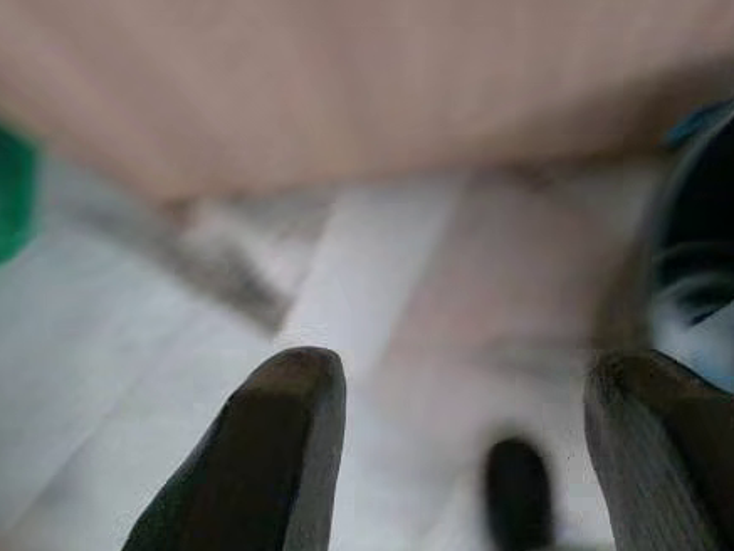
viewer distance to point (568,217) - 72.3 cm.
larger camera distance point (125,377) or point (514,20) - Point (125,377).
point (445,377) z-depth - 67.9 cm.
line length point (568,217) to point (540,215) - 3.1 cm.
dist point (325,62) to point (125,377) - 45.5 cm.
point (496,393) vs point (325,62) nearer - Point (325,62).
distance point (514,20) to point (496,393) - 38.0 cm.
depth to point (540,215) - 72.4 cm.
